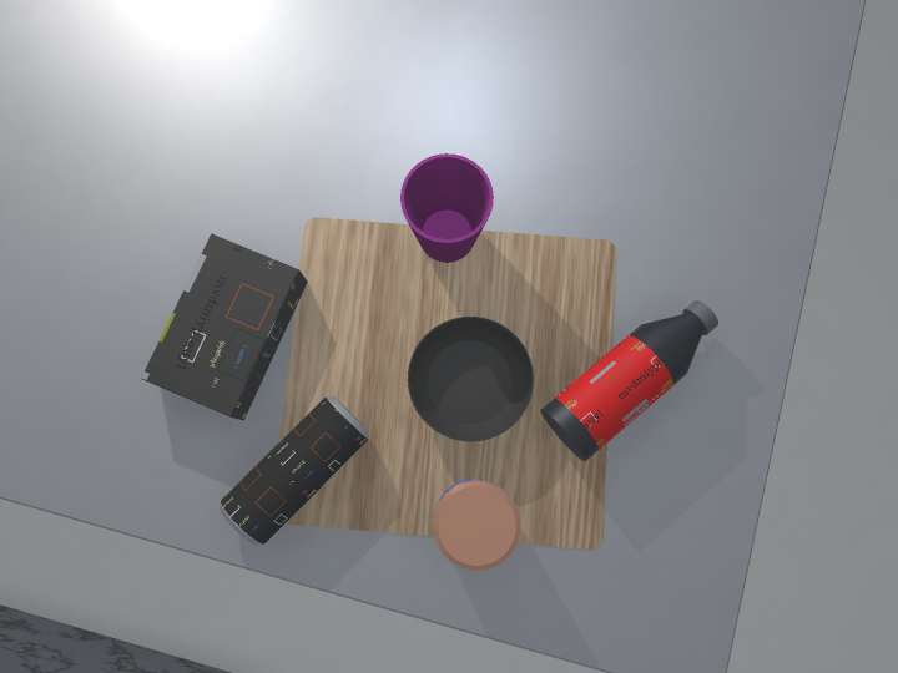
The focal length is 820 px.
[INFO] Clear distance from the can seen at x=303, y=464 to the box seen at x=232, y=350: 0.042 metres
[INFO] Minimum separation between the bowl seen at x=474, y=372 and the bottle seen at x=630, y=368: 0.013 metres
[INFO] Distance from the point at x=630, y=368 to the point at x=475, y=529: 0.197 metres
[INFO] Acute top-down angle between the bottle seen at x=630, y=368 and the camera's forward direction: 49 deg
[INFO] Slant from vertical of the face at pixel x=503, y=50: 90 deg
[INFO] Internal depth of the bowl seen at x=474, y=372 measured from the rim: 0.029 metres
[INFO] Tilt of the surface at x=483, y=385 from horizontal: 0 deg
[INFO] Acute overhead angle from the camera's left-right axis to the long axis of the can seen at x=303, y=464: 45 deg
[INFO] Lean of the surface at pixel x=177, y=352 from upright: 90 deg
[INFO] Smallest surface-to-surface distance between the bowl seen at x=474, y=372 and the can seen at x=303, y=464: 0.045 metres
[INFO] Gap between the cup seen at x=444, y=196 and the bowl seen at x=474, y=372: 0.056 metres
